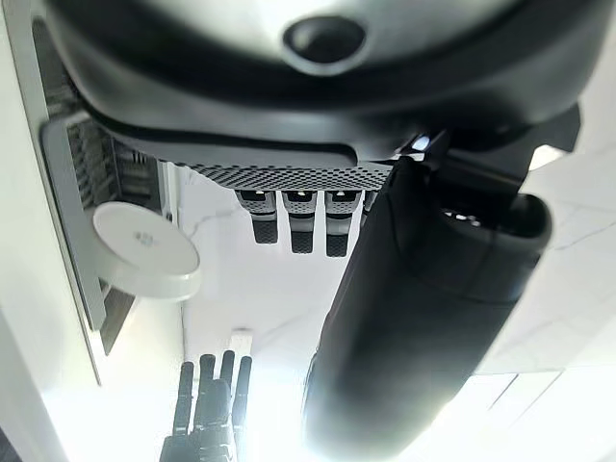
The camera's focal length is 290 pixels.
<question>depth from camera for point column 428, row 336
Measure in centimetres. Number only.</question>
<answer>6.8</answer>
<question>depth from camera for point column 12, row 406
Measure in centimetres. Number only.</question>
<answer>25.0</answer>
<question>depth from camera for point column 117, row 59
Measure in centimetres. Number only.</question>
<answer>5.0</answer>
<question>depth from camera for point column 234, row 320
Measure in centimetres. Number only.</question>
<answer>87.6</answer>
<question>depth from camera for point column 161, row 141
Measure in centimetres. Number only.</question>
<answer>6.5</answer>
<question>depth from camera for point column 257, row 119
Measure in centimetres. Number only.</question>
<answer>5.8</answer>
